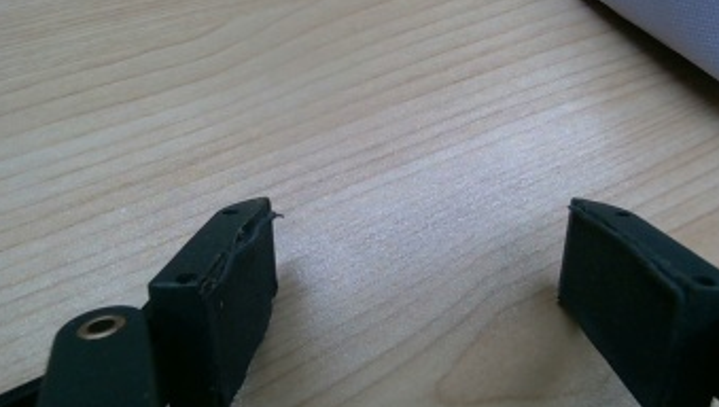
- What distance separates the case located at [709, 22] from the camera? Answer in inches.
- ~4.7 in.
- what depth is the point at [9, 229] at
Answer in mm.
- ~118 mm.
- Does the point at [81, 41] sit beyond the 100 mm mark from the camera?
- Yes.
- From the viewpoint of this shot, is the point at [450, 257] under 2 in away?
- No.
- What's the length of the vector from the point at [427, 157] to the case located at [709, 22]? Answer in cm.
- ~8.4 cm.
